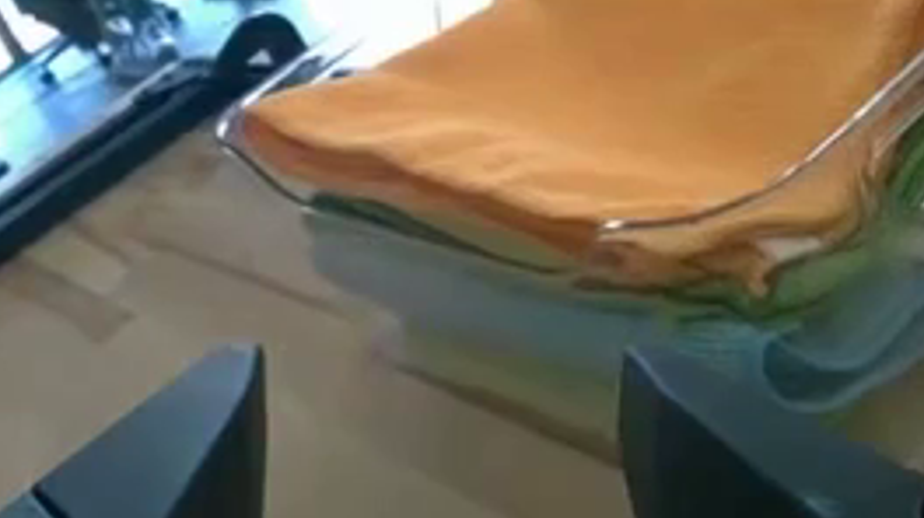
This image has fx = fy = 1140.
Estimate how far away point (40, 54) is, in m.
3.668
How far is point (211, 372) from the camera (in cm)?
9.7
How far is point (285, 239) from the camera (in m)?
0.575
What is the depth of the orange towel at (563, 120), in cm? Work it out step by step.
Physical span ≈ 19.2 cm
Endpoints: (246, 117), (841, 124)
Span in the image = √((841 − 246)² + (124 − 117)²) = 595 px
Distance = focal length × physical span / span in the image = 1140 × 19.2 / 595 = 36.8 cm
